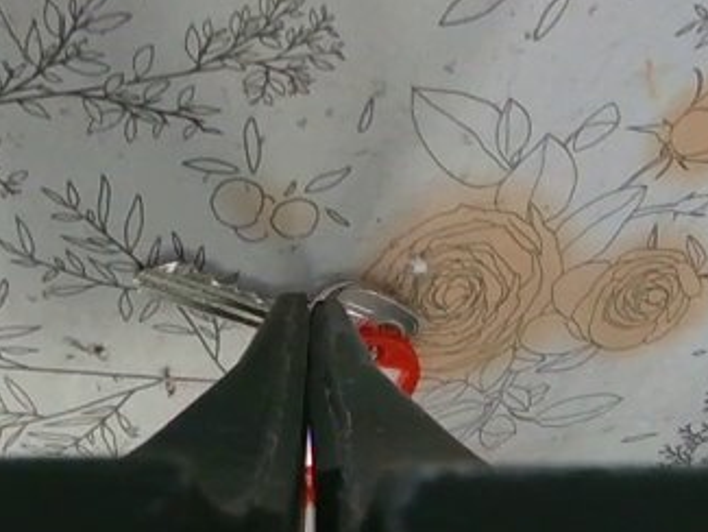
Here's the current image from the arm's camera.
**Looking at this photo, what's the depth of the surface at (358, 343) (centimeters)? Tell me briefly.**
From the lens, the surface at (358, 343) is about 11.9 centimeters away.

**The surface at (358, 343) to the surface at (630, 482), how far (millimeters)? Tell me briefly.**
The distance of the surface at (358, 343) from the surface at (630, 482) is about 85 millimeters.

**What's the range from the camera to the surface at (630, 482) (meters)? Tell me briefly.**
The surface at (630, 482) has a depth from the camera of 0.035 meters.

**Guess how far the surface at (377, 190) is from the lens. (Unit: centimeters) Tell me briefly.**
Seen from the camera, the surface at (377, 190) lies at a depth of 14.6 centimeters.

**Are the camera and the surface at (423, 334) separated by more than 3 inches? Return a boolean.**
True

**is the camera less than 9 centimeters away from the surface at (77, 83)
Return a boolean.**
False

